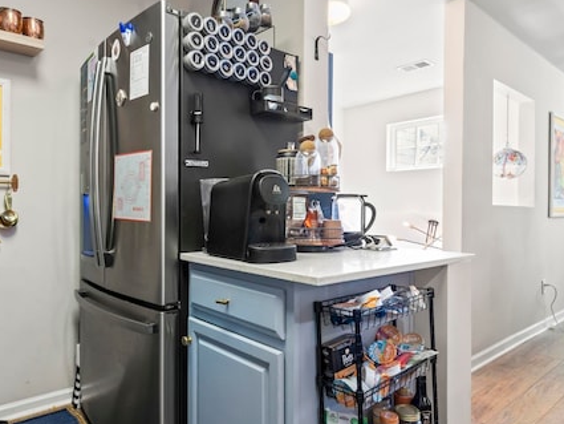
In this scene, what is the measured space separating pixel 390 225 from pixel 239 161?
173 inches

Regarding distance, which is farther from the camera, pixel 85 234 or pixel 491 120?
pixel 491 120

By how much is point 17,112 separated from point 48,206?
52 centimetres

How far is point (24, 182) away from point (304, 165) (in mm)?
1526

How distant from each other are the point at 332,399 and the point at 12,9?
2.26 meters

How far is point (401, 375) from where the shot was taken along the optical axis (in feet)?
4.39

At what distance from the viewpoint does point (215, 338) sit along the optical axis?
1350 millimetres

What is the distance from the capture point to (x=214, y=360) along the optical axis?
53.3 inches

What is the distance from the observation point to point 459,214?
9.68 ft

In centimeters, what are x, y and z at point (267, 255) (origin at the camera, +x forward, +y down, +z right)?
(124, 13, -5)

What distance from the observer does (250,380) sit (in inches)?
48.3

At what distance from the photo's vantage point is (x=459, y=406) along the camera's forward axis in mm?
1549

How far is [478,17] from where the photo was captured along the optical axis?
315cm

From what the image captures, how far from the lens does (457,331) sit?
1.53 metres

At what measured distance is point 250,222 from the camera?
1.27 metres

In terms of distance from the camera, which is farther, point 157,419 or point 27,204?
point 27,204

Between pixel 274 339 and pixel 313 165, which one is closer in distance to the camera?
pixel 274 339

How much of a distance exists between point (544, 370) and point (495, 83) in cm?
219

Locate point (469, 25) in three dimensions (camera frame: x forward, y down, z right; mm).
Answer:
(3044, -1331, 1326)

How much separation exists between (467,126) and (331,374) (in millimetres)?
2456

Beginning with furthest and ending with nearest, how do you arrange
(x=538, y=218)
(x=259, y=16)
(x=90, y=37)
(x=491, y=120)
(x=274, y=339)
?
1. (x=538, y=218)
2. (x=491, y=120)
3. (x=90, y=37)
4. (x=259, y=16)
5. (x=274, y=339)

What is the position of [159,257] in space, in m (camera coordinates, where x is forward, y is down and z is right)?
(1.46, 0.17, -0.45)

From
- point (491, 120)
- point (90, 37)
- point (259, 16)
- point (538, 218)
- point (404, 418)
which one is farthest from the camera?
point (538, 218)
